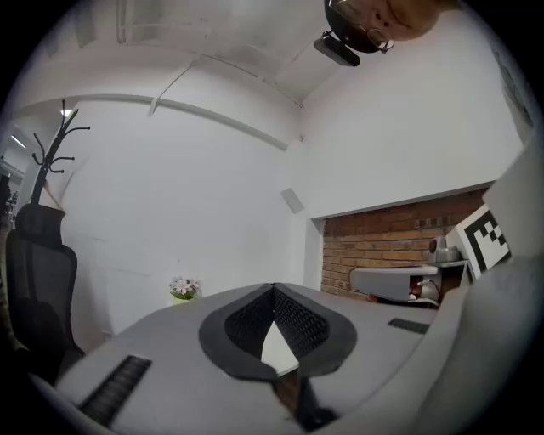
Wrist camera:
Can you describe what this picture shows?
A wide fisheye view from a gripper shows its dark jaws over a grey surface in a white-walled room, with an office chair on the left, a section of brick wall on the right and part of a person's head at the top.
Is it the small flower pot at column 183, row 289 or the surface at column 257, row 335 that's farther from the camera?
the small flower pot at column 183, row 289
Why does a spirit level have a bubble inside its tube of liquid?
The bubble settles between the marks when the surface is level.
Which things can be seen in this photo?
Gripper jaws, grey surface, office chair, coat stand, flowers, brick wall, black-and-white marker, part of a person's head
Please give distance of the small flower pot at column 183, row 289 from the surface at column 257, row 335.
roughly 0.703 meters
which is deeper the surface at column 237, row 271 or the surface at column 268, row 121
the surface at column 268, row 121
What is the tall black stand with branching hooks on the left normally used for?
It is normally used for hanging up coats, hats and bags.
